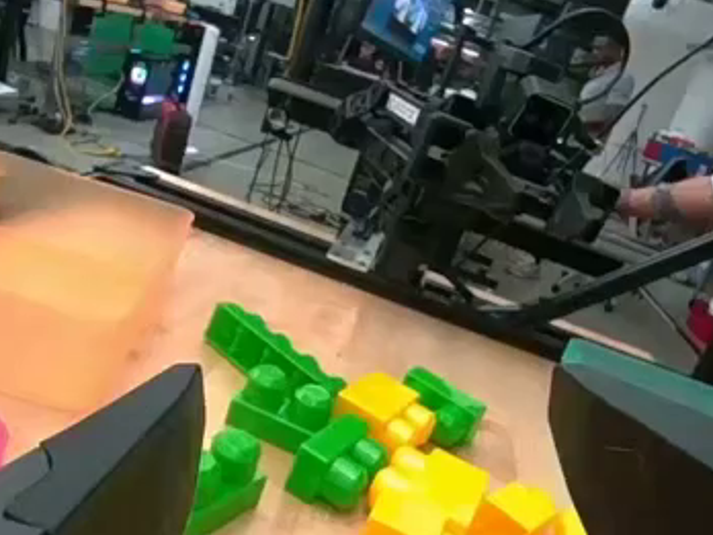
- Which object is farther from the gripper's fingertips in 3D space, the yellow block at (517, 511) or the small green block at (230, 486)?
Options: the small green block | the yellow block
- the yellow block
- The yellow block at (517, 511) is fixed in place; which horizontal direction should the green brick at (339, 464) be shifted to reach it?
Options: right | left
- right
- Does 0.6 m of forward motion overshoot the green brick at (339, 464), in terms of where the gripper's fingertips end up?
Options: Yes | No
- Yes
